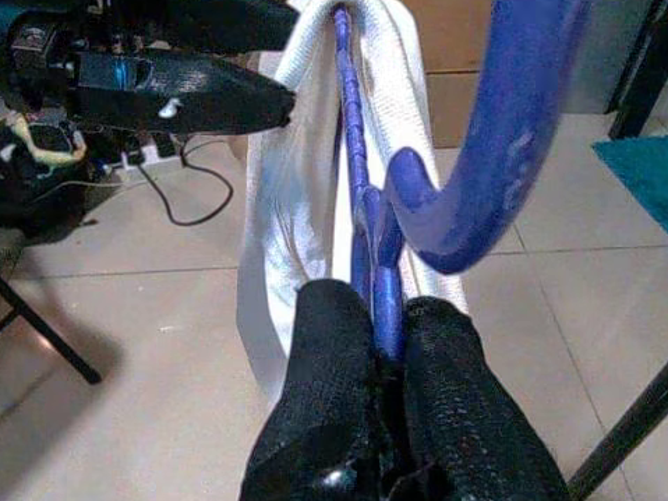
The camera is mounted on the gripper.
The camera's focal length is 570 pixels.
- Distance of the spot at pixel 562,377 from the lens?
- 94.2 cm
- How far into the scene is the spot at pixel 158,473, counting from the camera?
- 88.2 cm
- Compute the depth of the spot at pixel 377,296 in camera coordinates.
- 8.7 cm
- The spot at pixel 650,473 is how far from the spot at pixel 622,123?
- 82.3 cm
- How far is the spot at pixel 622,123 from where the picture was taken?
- 132.6 cm
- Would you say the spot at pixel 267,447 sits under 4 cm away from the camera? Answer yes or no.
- No
